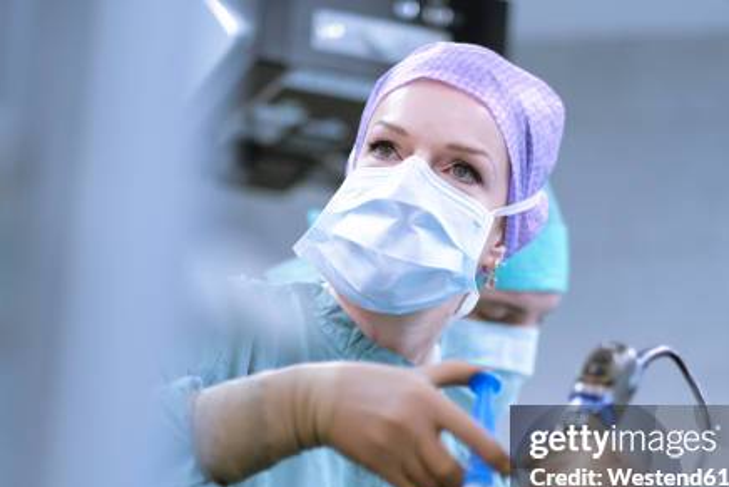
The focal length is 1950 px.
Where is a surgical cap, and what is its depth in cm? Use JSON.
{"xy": [507, 109], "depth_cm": 151.1}
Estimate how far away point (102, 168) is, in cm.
91.5
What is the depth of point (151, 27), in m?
0.923
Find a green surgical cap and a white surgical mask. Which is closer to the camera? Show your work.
Green surgical cap: pixel (540, 258), depth ~ 204.0 cm
White surgical mask: pixel (402, 238), depth ~ 147.2 cm
Depths: 147.2 < 204.0
Closer to the camera: white surgical mask
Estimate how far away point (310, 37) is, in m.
2.318
